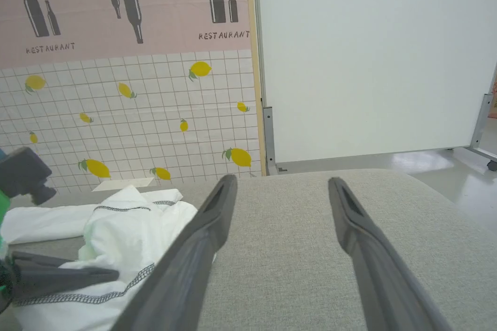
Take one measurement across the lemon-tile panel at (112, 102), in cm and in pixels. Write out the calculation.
Physical size ≈ 47.5 cm
Endpoints: (108, 58), (121, 177)
Size in the image = √((121 − 108)² + (177 − 58)²) = 120 px
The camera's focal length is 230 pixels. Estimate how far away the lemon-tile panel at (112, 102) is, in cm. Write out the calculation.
Distance = focal length × physical size / size in the image = 230 × 47.5 / 120 = 91.0 cm
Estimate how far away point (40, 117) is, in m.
0.855
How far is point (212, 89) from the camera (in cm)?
86.9
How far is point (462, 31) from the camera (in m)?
1.017
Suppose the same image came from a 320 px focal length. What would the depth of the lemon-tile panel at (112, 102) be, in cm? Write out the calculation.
Distance = focal length × physical size / size in the image = 320 × 47.5 / 120 = 126.7 cm
